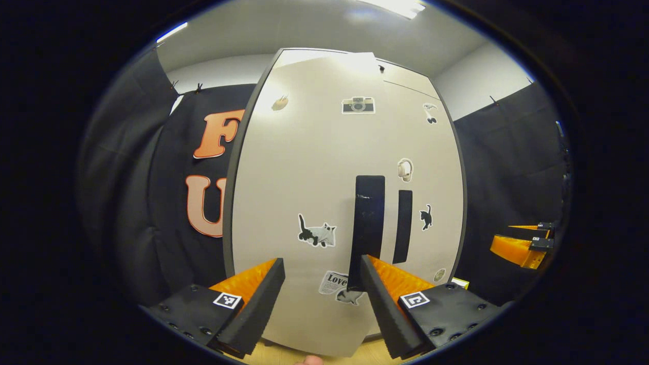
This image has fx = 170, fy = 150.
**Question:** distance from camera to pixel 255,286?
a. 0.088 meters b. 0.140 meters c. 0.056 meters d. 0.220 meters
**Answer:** a. 0.088 meters

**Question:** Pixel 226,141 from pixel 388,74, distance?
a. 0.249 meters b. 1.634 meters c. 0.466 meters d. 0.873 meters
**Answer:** d. 0.873 meters

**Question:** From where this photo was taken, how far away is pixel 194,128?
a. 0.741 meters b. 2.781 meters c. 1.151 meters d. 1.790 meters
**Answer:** a. 0.741 meters

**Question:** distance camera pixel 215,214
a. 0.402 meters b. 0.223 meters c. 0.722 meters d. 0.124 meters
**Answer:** c. 0.722 meters

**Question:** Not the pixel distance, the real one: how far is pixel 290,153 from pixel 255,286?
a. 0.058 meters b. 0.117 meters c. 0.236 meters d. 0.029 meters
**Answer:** c. 0.236 meters

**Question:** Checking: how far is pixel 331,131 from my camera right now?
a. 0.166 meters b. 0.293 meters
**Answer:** b. 0.293 meters

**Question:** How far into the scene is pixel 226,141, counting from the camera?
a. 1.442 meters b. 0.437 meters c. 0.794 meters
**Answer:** c. 0.794 meters

